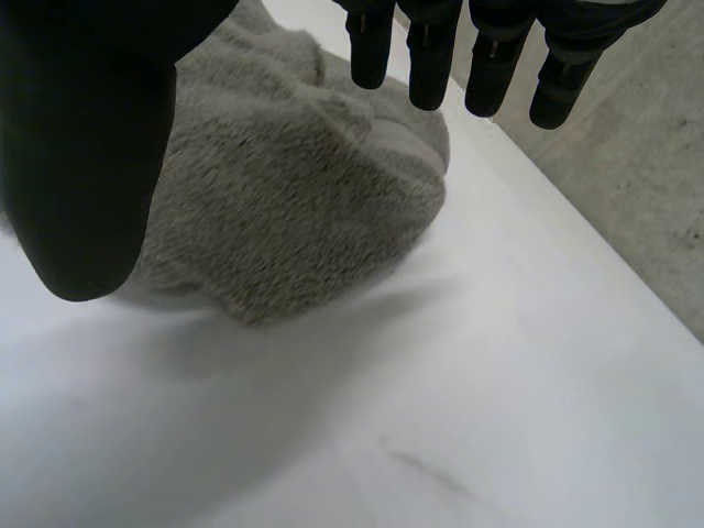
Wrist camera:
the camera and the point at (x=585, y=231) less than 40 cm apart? nope
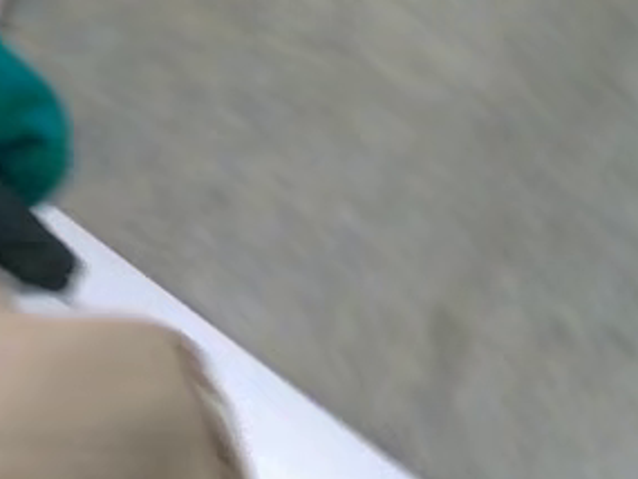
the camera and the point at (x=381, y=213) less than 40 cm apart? nope
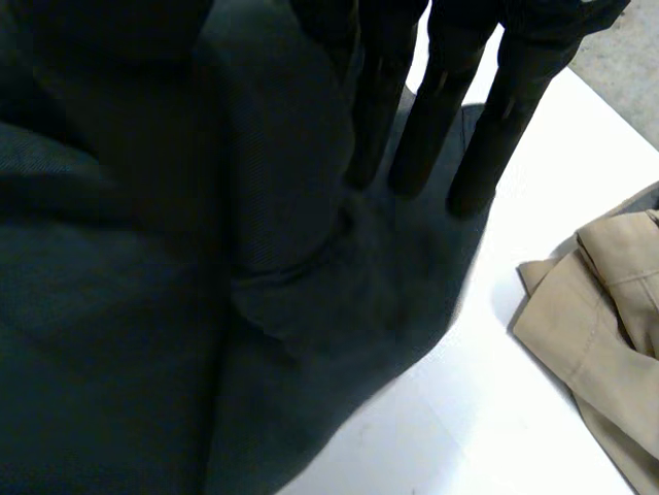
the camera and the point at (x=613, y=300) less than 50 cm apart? yep
